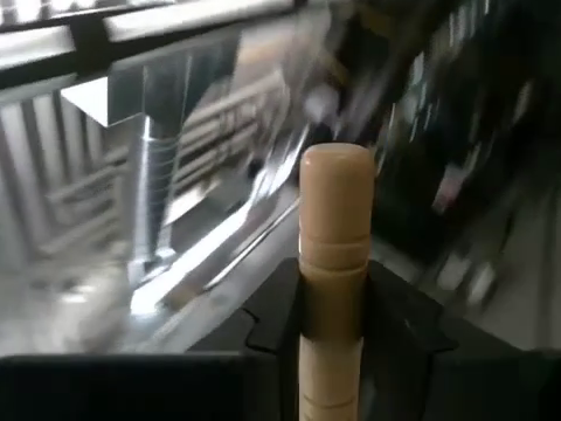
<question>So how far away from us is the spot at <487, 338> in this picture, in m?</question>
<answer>0.062</answer>
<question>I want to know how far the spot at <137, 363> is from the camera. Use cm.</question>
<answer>3.6</answer>
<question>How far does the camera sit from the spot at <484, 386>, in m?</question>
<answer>0.044</answer>
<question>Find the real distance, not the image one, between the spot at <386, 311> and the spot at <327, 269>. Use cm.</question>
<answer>1.6</answer>
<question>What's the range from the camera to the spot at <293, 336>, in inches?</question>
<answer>2.9</answer>
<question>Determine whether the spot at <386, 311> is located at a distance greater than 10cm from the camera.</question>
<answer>no</answer>
